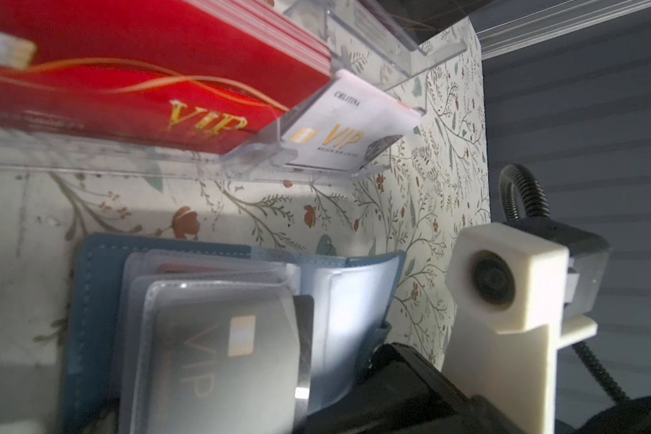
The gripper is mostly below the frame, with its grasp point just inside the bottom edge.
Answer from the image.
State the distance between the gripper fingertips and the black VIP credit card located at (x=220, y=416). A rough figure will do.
2 cm from the fingertips.
